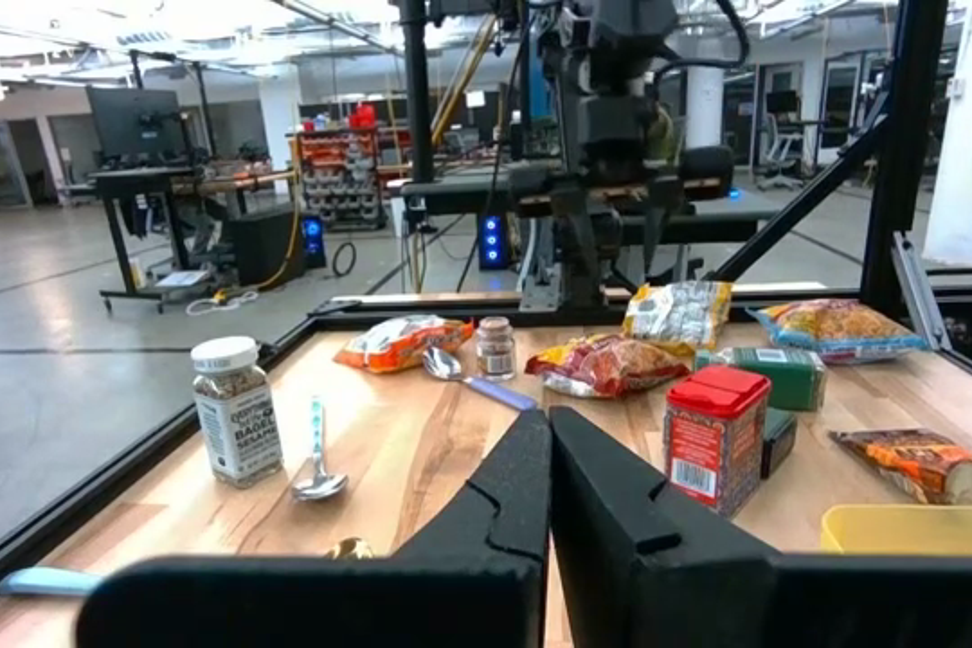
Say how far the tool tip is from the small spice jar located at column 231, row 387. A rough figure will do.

Roughly 15 inches

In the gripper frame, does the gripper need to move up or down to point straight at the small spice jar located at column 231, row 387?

Down

